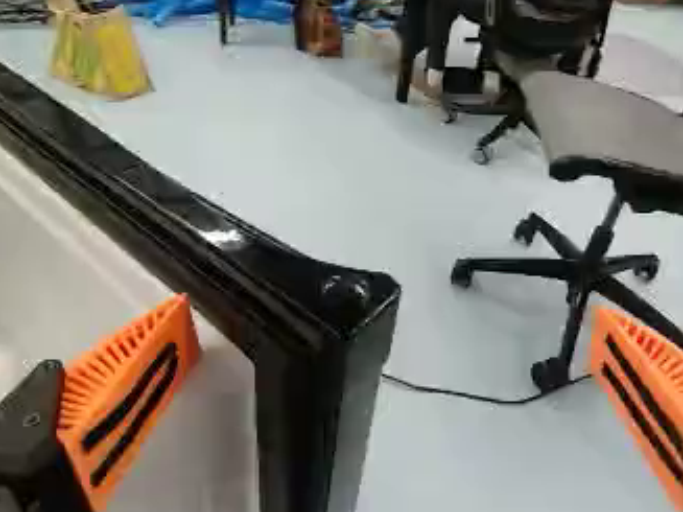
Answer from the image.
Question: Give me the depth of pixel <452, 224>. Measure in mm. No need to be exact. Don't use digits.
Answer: one thousand six hundred forty-two millimetres

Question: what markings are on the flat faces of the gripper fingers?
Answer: Each finger has two black parallel strips running along it.

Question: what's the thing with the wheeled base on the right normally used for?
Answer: It's for sitting on, usually at a desk, and it can be rolled around.

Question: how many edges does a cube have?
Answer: A cube has 12 edges.

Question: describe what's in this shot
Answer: A gripper's two orange fingers are next to the corner of a glossy black frame, with wheeled office chairs, a cable and a yellow bag-like item on a pale floor beyond.

